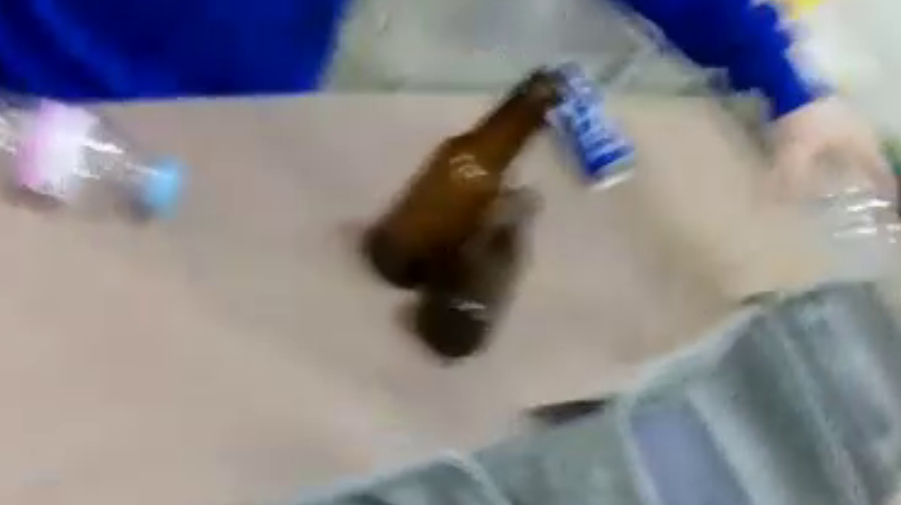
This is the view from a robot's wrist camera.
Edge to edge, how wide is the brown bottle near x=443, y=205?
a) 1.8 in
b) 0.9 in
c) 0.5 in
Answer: a
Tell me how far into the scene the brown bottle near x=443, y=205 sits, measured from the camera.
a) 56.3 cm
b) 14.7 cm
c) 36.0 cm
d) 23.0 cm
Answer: a
